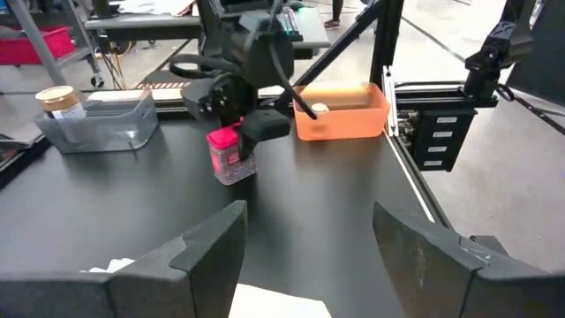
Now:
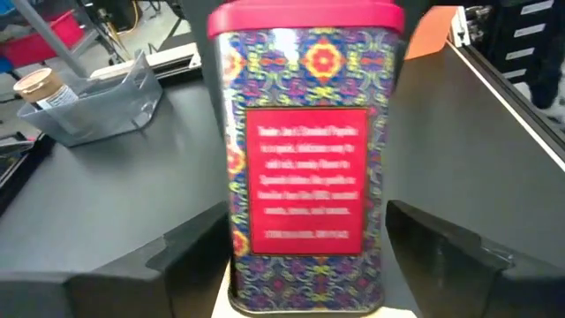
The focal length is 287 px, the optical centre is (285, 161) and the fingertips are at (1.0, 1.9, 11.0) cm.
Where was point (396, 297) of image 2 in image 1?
[306, 289]
